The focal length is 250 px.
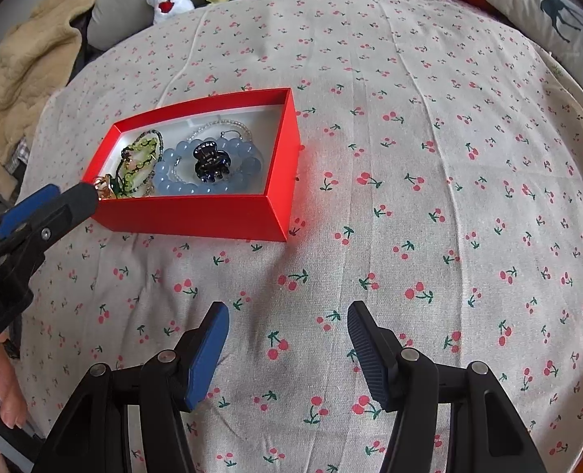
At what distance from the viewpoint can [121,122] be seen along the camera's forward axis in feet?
0.60

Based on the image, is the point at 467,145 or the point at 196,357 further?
the point at 467,145

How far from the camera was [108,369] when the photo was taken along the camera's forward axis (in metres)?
0.06

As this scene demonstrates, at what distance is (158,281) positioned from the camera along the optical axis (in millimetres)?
170

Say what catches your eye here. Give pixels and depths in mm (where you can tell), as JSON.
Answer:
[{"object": "bracelet", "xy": [175, 188]}, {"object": "beige blanket", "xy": [28, 74]}, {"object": "clip", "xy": [210, 165], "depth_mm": 141}]

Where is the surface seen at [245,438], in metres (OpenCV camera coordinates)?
(-0.027, 0.118, 0.110)

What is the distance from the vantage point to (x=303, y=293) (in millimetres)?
147

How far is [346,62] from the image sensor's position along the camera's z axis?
0.23 meters

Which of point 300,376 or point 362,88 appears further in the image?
point 362,88

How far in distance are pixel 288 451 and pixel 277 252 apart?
127 millimetres

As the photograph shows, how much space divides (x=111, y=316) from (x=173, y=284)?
72mm

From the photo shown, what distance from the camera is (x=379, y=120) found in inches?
7.49

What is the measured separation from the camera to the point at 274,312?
0.15m

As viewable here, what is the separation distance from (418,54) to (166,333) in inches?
15.78

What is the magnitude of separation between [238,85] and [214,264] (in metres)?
0.19

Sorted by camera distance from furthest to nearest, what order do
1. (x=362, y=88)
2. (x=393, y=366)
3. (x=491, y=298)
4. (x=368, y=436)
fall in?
1. (x=362, y=88)
2. (x=491, y=298)
3. (x=368, y=436)
4. (x=393, y=366)

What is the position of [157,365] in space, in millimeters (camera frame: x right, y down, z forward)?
(-44, 42, 66)

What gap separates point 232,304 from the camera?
0.15 metres
